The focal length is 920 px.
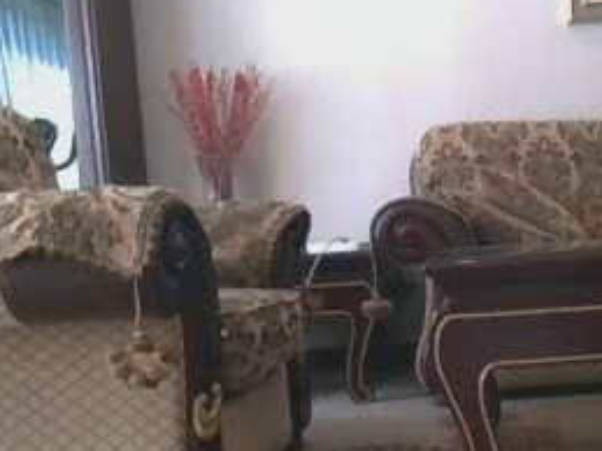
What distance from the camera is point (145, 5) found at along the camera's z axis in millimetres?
3902

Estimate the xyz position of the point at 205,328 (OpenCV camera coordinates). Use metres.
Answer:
(-0.161, 0.183, 1.640)

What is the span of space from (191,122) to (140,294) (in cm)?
226.7

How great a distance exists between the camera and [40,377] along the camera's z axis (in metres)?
1.57

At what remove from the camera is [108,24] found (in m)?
3.64

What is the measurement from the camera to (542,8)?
3602 mm

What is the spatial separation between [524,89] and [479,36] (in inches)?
10.84

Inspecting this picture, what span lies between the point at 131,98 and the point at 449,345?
96.90 inches

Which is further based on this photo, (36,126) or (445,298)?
(36,126)

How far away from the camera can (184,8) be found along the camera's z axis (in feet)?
12.71

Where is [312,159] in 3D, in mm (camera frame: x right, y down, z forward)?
(57, -263, 3777)

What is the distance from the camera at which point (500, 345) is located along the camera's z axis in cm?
160.2

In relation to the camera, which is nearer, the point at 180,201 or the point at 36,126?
the point at 180,201

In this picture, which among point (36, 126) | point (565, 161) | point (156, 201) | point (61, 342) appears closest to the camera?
point (156, 201)

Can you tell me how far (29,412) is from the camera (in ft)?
5.17

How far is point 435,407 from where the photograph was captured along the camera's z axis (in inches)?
104.39

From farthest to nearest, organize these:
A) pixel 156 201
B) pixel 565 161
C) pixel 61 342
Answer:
pixel 565 161 → pixel 61 342 → pixel 156 201

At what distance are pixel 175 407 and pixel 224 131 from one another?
7.364 ft

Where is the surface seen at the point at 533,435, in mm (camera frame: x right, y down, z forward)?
(599, 546, 2285)

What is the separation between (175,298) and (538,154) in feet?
6.88

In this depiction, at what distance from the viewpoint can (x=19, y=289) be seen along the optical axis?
145.4 centimetres

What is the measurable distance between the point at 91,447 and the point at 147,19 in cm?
263.3

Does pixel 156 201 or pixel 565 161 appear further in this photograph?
pixel 565 161
